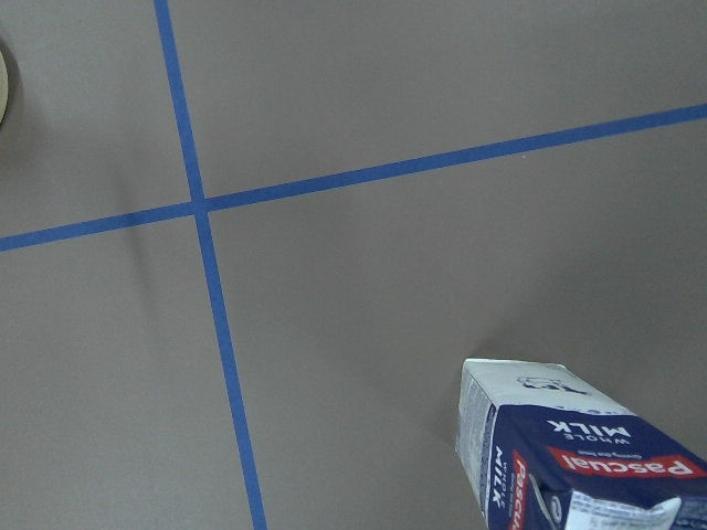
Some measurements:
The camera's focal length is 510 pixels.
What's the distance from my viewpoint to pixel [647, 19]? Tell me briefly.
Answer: Pixel [647, 19] sits about 14.4 inches away.
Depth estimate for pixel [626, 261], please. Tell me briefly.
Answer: Looks like 14.7 inches.
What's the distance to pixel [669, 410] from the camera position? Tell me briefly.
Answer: I'd say 14.7 inches.
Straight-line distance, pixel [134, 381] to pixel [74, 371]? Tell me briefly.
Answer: roughly 1.8 inches
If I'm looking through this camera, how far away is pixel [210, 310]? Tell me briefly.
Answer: 15.2 inches, roughly.
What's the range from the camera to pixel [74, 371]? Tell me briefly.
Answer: It's 15.4 inches away.
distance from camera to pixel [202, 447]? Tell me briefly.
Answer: Estimated at 15.3 inches.
